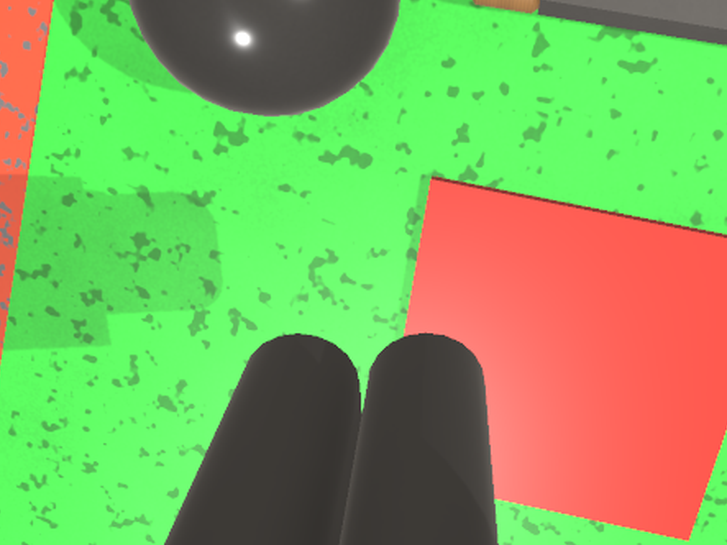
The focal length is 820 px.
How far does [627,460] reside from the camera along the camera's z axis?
159 millimetres

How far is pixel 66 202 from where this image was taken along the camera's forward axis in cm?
16.6

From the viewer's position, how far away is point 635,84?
0.135m

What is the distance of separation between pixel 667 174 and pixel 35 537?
16.3 cm

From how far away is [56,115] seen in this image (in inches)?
6.29

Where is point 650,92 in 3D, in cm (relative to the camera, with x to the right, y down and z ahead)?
(4.9, -3.1, 13.5)

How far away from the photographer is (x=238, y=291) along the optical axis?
0.544 feet

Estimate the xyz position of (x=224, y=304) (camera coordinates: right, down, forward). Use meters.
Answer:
(-0.028, 0.006, 0.168)

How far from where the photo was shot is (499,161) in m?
0.145

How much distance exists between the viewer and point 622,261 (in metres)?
0.145

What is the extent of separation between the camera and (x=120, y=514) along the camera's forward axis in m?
0.193
